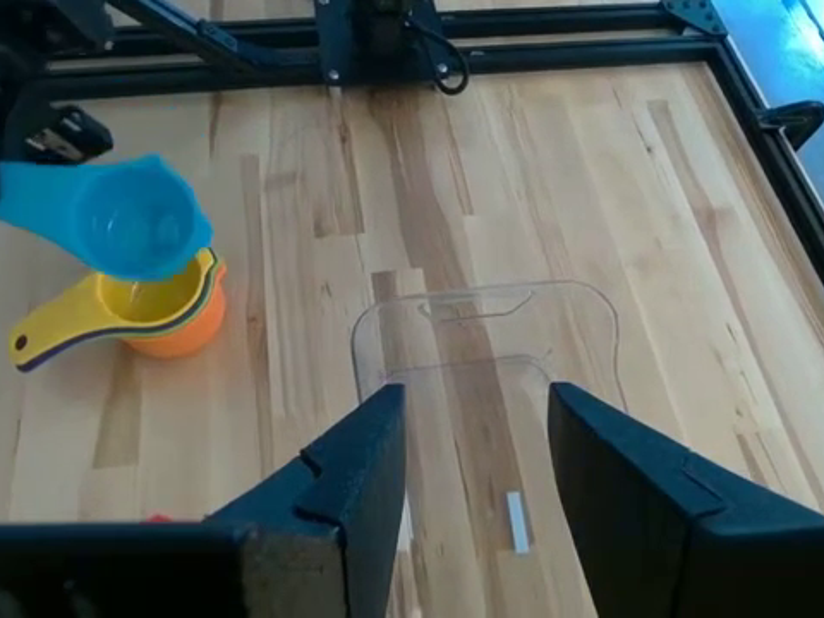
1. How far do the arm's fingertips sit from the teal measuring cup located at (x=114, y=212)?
11.1 inches
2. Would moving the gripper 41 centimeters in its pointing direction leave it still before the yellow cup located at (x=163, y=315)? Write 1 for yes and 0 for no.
0
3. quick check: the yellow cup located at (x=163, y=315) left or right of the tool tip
left
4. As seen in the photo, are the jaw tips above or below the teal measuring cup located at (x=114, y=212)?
below
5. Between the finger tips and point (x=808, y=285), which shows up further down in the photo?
the finger tips
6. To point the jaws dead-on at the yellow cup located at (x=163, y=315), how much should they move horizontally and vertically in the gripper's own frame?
left 8.0 inches, down 3.5 inches
